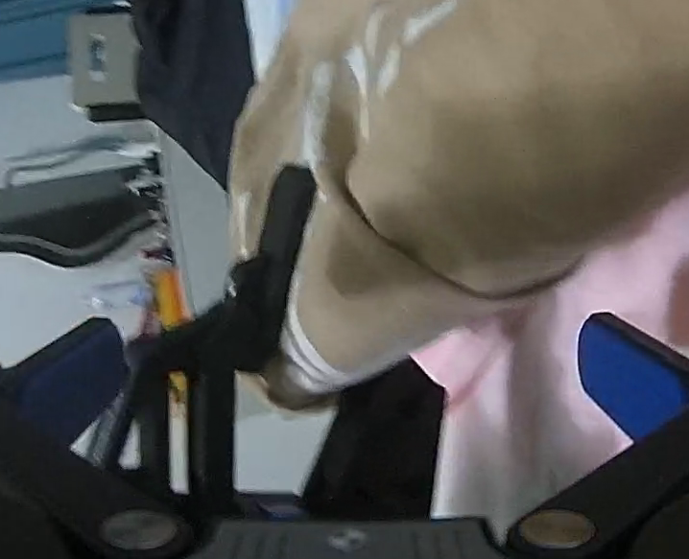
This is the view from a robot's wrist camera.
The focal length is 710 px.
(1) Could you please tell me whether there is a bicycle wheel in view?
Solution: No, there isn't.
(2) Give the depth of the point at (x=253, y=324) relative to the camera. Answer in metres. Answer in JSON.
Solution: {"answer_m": 0.22}
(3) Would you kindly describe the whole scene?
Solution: A large tan or beige object with shiny highlights and a white band fills much of the upper view, with pink and white fabric-like material to its right. Black bars stand in front of it on the left, and a pale, cluttered background lies beyond. A dark gripper with blue pads is visible along the bottom, and the image is somewhat blurry.
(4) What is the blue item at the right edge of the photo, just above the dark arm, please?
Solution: A blue gripper finger pad.
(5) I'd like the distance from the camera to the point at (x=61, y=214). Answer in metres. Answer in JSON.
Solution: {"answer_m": 1.87}
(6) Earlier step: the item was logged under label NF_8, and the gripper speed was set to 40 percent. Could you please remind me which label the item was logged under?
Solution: NF_8
